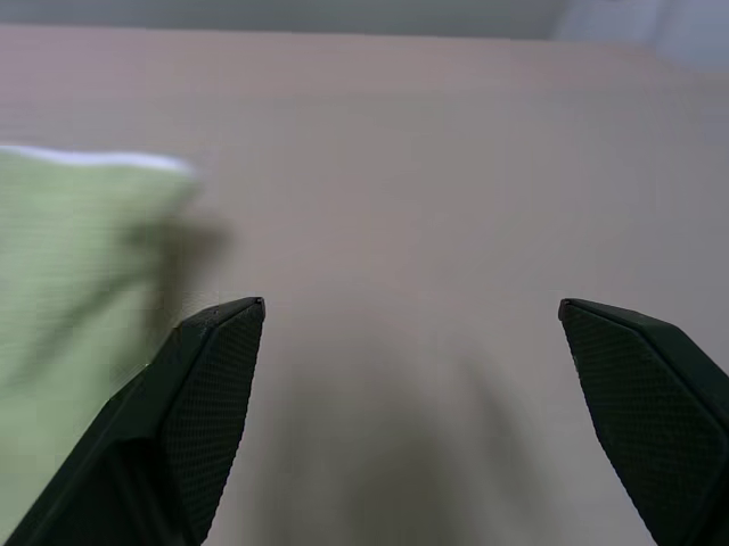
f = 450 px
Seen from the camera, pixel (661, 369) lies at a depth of 69 millimetres.
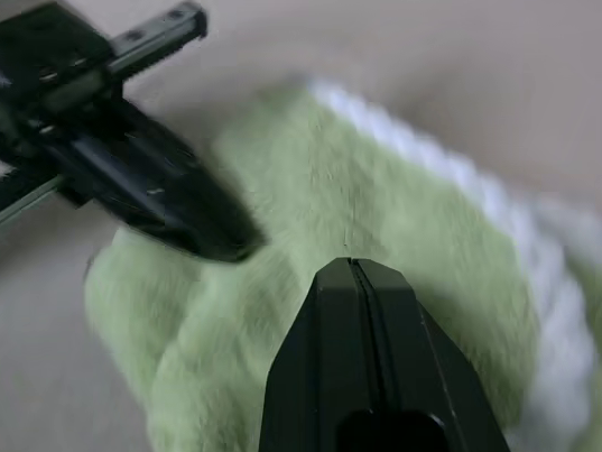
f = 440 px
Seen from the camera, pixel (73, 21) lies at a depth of 145 millimetres.
